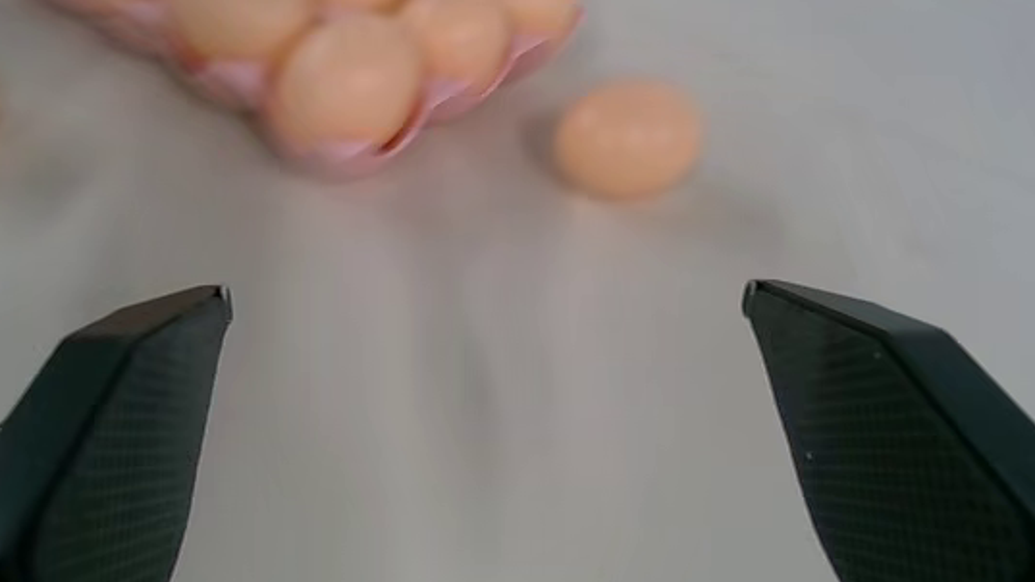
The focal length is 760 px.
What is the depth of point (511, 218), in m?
0.235
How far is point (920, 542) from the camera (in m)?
0.067
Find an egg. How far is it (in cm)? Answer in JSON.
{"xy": [629, 139], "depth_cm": 21.9}
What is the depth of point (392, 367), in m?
0.191
